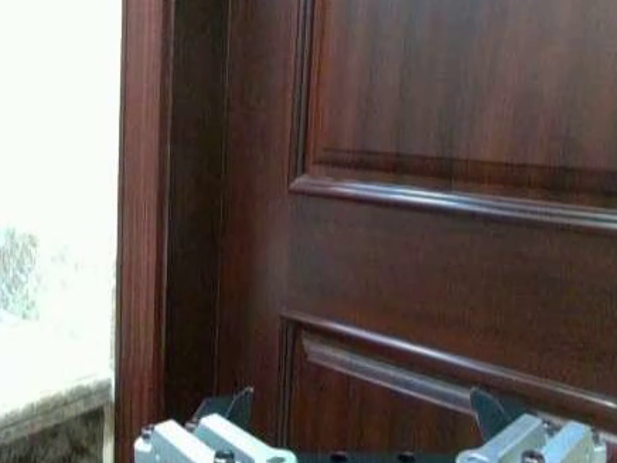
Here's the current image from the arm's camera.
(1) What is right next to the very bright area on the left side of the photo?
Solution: The wooden door frame is right next to the bright area.
(2) Is the distance from the camera to the point at <587, 303> smaller than the distance from the camera to the point at <26, 180>? Answer yes or no.
Solution: yes
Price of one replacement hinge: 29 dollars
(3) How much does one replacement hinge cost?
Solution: 29 dollars
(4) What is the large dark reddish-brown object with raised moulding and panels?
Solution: It is a wooden door.
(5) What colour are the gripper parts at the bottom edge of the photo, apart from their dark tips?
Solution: They are a light grey or silver colour.
(6) Find the distance between the point at <3, 172> and the camera. Reply in plain English.
Solution: Approximately 0.799m.
